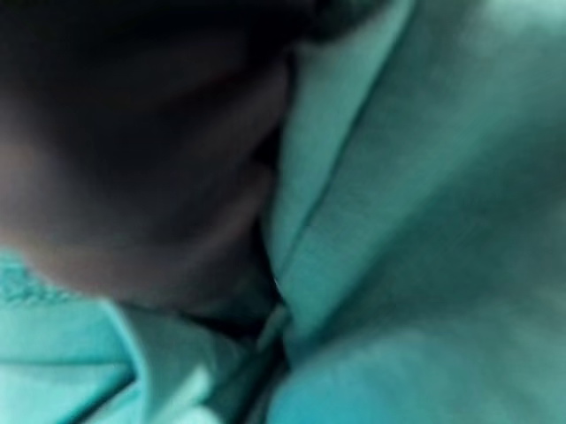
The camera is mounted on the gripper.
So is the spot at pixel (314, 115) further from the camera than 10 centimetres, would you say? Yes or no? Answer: No
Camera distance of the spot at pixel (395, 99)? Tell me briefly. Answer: 6.1 centimetres, roughly.
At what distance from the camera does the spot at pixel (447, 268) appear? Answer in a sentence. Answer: The spot at pixel (447, 268) sits about 6.6 centimetres away.
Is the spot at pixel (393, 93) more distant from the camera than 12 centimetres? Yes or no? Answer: No
